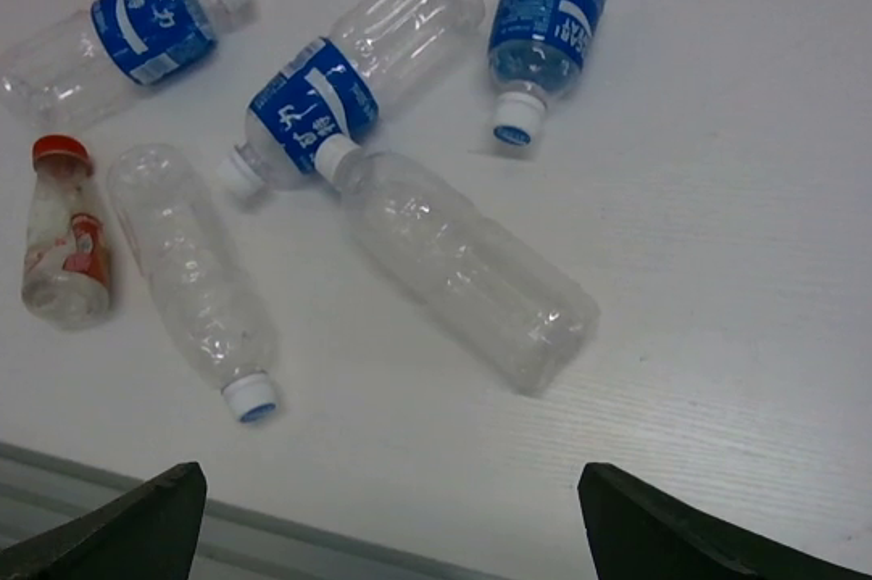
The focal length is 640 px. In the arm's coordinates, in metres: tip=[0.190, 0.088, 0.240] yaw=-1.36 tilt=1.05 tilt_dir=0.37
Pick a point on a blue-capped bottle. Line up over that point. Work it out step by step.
Blue-capped bottle: at (545, 26)
Spot straight below the gripper: (505, 489)
Error right in the image ~ 0.042 m
Error up in the image ~ 0.275 m
Image right, in the arm's axes = (cos(yaw), sin(yaw)) = (cos(-1.36), sin(-1.36)) = (0.209, -0.978)
Image up, in the arm's axes = (-sin(yaw), cos(yaw)) = (0.978, 0.209)
Move = error right * image right + error up * image up = 0.042 * (0.209, -0.978) + 0.275 * (0.978, 0.209) = (0.278, 0.016) m
Target = tip + move = (0.190, 0.088) + (0.278, 0.016) = (0.468, 0.104) m
Length of the move = sqrt(0.278**2 + 0.016**2) = 0.278 m
Lined up before moving (within 0.02 m)? 0.278 >= 0.02, so no
